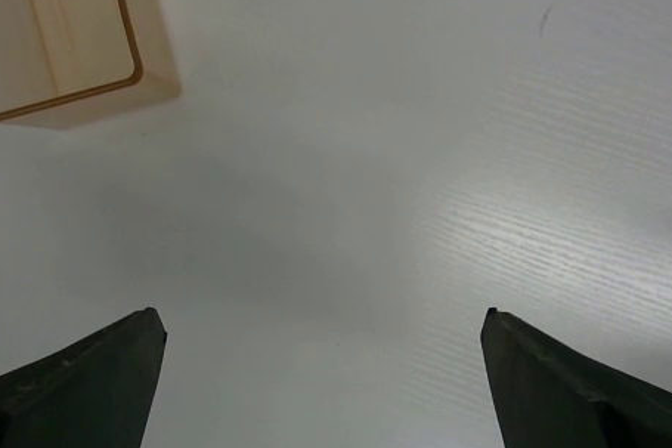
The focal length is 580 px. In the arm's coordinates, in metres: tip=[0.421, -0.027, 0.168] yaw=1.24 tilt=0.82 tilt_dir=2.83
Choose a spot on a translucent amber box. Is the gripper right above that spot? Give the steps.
Translucent amber box: at (45, 8)
Going straight down, the gripper lands at: (338, 270)
Offset right in the picture ≈ -0.151 m
Offset up in the picture ≈ 0.138 m
Picture right, in the arm's axes = (cos(yaw), sin(yaw)) = (cos(1.24), sin(1.24)) = (0.325, 0.946)
Picture up, in the arm's axes = (-sin(yaw), cos(yaw)) = (-0.946, 0.325)
Move = offset right * picture right + offset up * picture up = -0.151 * (0.325, 0.946) + 0.138 * (-0.946, 0.325) = (-0.180, -0.098) m
New position = tip + move = (0.421, -0.027) + (-0.180, -0.098) = (0.241, -0.125) m
Length of the move = sqrt((-0.180)^2 + (-0.098)^2) = 0.205 m
Lined up (within 0.02 m)? 0.205 >= 0.02, so no
